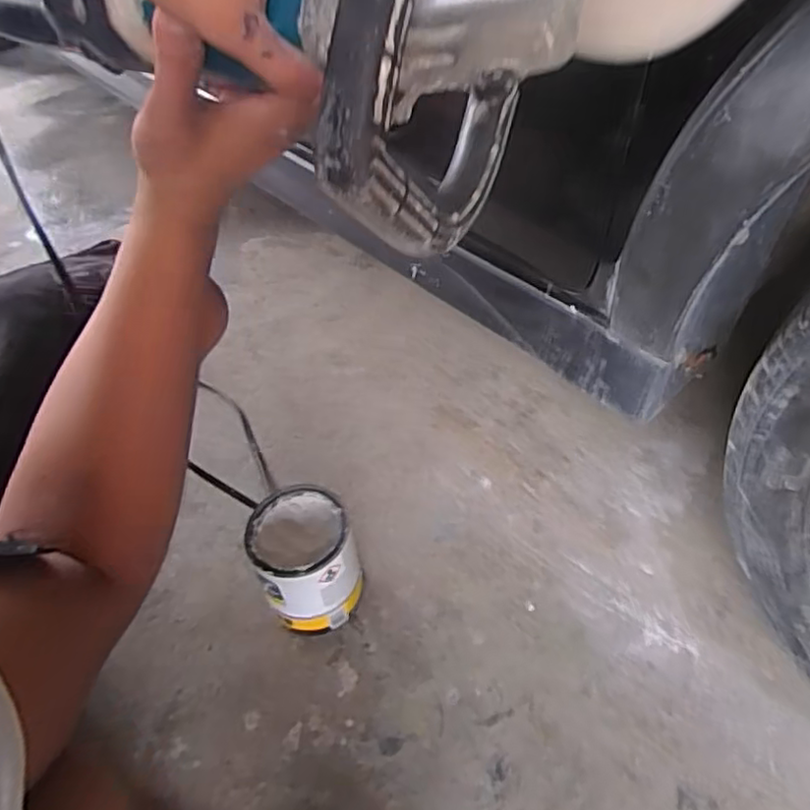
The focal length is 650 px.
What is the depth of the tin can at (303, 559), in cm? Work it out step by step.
Edges: (303, 485), (303, 633)
Real span ≈ 15.1 cm
Apparent span = 633 - 485 = 148 px
Distance from the camera = focal length × real span / apparent span = 650 × 15.1 / 148 = 66.3 cm
